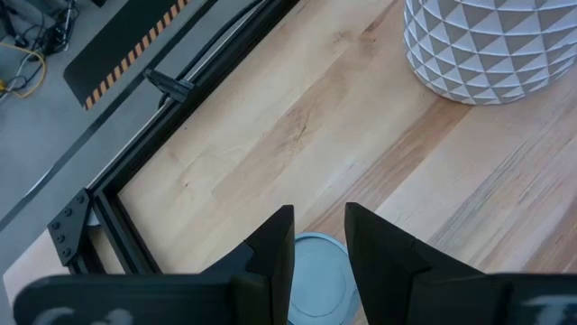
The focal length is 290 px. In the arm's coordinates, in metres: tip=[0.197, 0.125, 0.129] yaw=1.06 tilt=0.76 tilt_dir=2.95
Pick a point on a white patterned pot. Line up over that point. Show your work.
White patterned pot: pixel (486, 46)
Going straight down, the gripper lands at: (357, 250)
Offset right in the image ≈ 0.096 m
Offset up in the image ≈ 0.110 m
Image right, in the arm's axes = (cos(yaw), sin(yaw)) = (cos(1.06), sin(1.06)) = (0.489, 0.872)
Image up, in the arm's axes = (-sin(yaw), cos(yaw)) = (-0.872, 0.489)
Move = offset right * image right + offset up * image up = 0.096 * (0.489, 0.872) + 0.110 * (-0.872, 0.489) = (-0.049, 0.138) m
Target = tip + move = (0.197, 0.125) + (-0.049, 0.138) = (0.148, 0.263) m
Length of the move = sqrt((-0.049)^2 + 0.138^2) = 0.146 m
Lined up before moving (within 0.02 m)? 0.146 >= 0.02, so no
